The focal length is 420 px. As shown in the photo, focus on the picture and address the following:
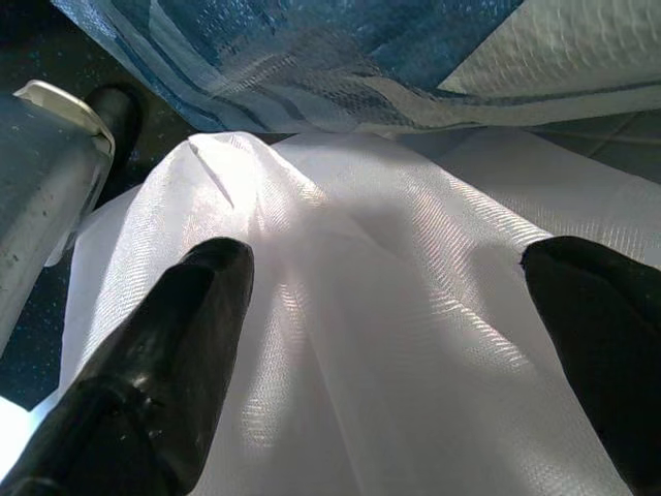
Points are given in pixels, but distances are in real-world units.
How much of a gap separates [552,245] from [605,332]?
2.3 centimetres

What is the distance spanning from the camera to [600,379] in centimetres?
7.8

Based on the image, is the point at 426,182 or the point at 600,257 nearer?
the point at 600,257

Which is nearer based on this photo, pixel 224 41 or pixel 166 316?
pixel 166 316

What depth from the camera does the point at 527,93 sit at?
0.106 meters

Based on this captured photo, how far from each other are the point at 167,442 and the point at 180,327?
1.7cm

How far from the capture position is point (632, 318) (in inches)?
2.68

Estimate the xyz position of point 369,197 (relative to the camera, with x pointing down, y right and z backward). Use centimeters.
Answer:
(-2.2, 1.8, -20.0)

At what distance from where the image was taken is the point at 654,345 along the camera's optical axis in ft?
0.209

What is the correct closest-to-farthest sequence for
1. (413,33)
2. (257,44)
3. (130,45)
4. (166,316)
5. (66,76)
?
1. (166,316)
2. (413,33)
3. (257,44)
4. (130,45)
5. (66,76)

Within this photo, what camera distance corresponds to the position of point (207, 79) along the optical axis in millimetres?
204

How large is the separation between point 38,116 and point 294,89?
0.129 m

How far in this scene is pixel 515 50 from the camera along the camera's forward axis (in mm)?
94

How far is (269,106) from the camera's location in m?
0.225

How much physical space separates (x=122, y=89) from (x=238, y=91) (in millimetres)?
390

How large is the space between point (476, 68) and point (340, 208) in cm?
10.7

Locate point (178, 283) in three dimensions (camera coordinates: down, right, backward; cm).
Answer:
(0.7, -2.6, -7.1)

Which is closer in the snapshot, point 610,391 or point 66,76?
point 610,391

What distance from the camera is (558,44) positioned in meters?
0.088

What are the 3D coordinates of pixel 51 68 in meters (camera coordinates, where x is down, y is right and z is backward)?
(-0.204, -0.329, -0.487)

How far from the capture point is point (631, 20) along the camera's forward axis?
0.248 feet

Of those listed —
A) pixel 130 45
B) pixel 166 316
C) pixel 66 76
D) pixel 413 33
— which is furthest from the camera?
pixel 66 76

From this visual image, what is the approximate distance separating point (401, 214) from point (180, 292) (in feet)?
0.431
